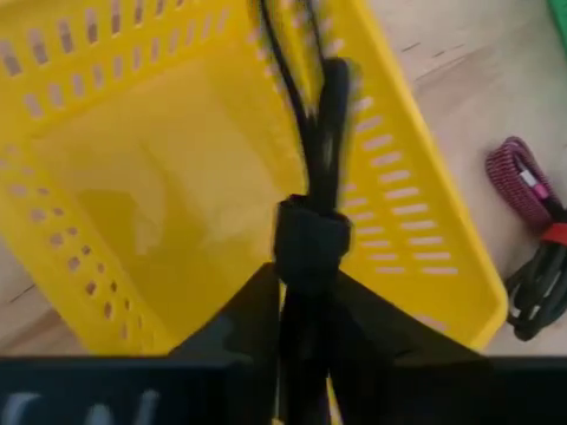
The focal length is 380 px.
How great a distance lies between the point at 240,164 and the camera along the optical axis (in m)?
0.153

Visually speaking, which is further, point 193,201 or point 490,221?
point 490,221

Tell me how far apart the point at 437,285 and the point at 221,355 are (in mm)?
114

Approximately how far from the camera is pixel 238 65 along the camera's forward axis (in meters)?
0.154

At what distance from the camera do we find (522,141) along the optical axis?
0.815ft

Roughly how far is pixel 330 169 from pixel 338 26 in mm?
62

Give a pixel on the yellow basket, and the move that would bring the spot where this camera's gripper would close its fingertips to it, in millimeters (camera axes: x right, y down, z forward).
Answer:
(97, 154), offset (-69, -40, 18)

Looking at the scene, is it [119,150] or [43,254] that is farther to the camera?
[119,150]

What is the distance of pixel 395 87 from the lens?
123 mm

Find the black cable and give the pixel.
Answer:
(312, 154)

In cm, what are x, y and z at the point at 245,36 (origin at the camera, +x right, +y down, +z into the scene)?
(-1.5, -6.9, 14.9)

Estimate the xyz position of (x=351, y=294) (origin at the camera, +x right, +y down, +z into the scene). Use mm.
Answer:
(14, 18, 83)

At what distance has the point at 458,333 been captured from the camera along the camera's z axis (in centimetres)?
13.6

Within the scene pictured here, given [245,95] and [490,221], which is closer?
[245,95]

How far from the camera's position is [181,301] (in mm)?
141

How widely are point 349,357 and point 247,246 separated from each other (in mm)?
84

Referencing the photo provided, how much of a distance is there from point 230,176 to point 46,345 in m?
0.086

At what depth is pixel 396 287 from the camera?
0.527ft

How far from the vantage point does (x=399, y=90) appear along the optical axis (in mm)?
123
